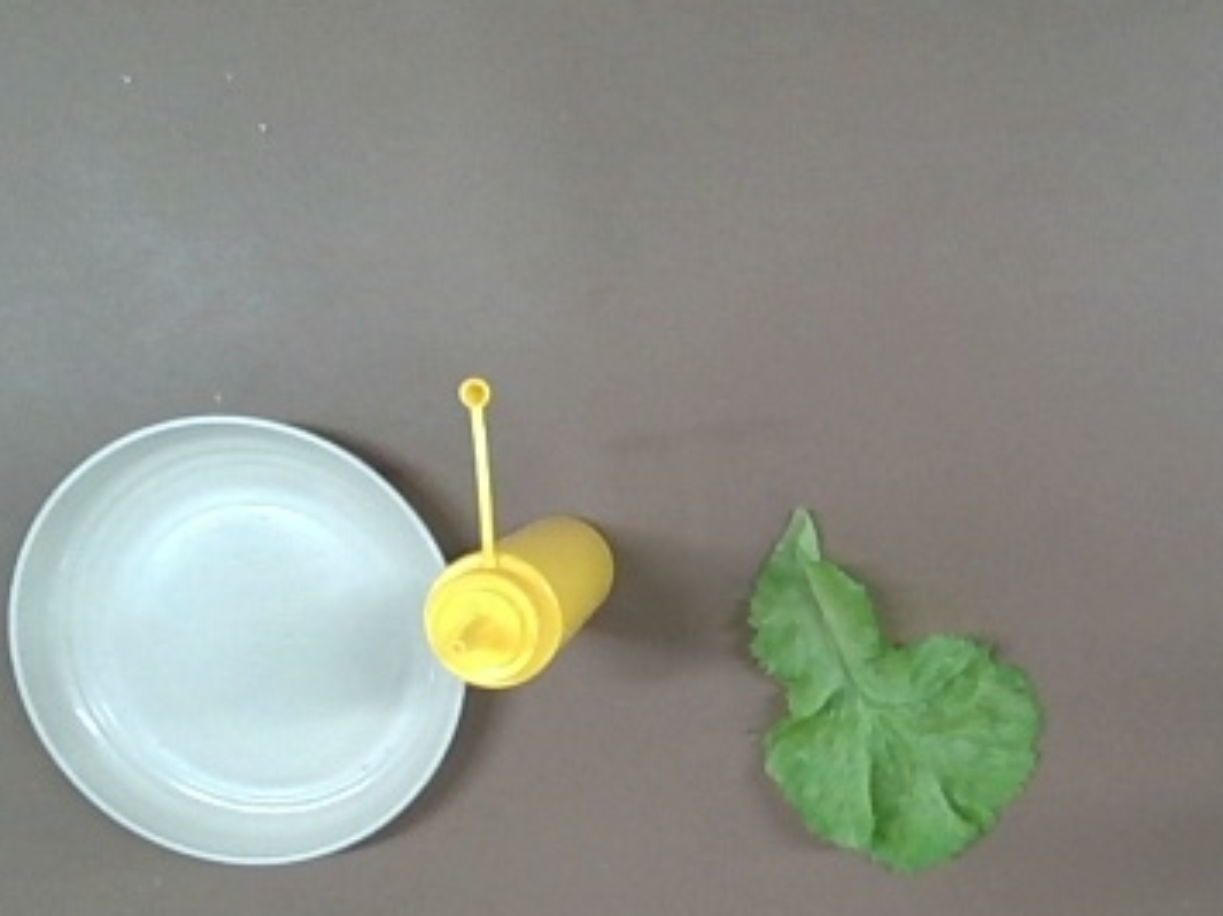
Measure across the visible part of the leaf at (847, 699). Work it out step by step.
Physical size ≈ 14.1 cm
Edge pixels: (752, 629), (999, 811)
Size in the image = √((999 - 752)² + (811 - 629)²) = 307 px
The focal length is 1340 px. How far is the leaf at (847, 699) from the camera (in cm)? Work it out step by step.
Distance from the camera = focal length × physical size / size in the image = 1340 × 14.1 / 307 = 61.5 cm
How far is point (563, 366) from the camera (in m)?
0.575
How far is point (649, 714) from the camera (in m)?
0.606
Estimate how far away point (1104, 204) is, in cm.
56.3
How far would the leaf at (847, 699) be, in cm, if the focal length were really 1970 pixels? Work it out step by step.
Distance from the camera = focal length × physical size / size in the image = 1970 × 14.1 / 307 = 90.5 cm
